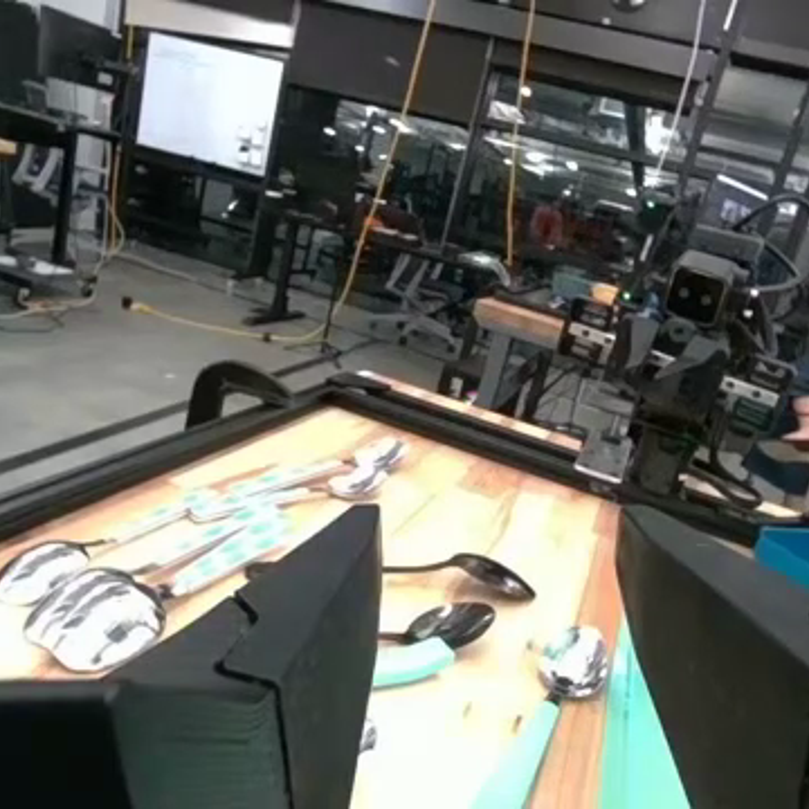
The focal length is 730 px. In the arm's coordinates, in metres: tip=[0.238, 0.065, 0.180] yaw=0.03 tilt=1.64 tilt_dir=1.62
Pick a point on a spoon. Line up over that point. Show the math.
Spoon: at (450, 625)
Going straight down, the gripper lands: below the picture
Error right in the picture ≈ 0.045 m
Error up in the picture ≈ 0.276 m
Picture right, in the arm's axes = (cos(yaw), sin(yaw)) = (cos(0.03), sin(0.03)) = (1.000, 0.030)
Picture up, in the arm's axes = (-sin(yaw), cos(yaw)) = (-0.030, 1.000)
Move = error right × picture right + error up × picture up = 0.045 × (1.000, 0.030) + 0.276 × (-0.030, 1.000) = (0.037, 0.277) m
Goal = tip + move = (0.238, 0.065) + (0.037, 0.277) = (0.275, 0.342) m
Distance to move = √(0.037² + 0.277²) = 0.279 m
Already lined up (within 0.02 m)? 0.279 ≥ 0.02, so no
